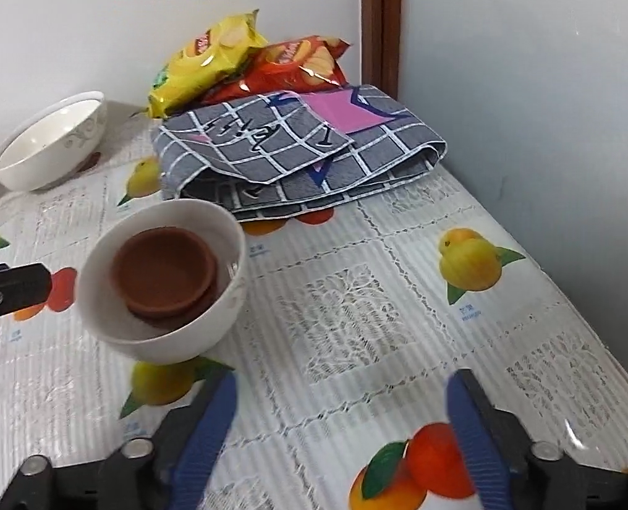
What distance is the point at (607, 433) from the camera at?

178 millimeters

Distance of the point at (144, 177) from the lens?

395 millimeters

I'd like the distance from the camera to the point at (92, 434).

208 millimeters

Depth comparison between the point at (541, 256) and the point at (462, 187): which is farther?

the point at (541, 256)

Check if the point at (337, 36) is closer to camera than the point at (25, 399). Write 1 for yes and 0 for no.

0

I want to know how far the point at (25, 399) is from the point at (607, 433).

432 millimeters

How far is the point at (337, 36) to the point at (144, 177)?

422 millimeters

